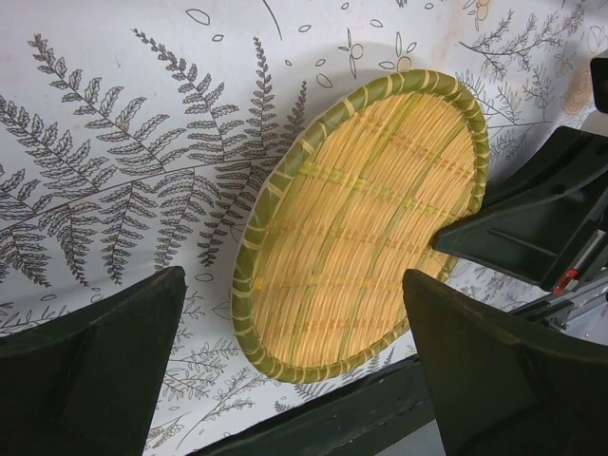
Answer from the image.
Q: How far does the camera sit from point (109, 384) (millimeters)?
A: 91 mm
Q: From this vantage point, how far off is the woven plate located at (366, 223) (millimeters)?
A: 203 mm
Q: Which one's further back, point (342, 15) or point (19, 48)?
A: Point (342, 15)
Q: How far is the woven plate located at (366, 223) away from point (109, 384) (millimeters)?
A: 146 mm
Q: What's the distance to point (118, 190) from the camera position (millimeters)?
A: 139 mm
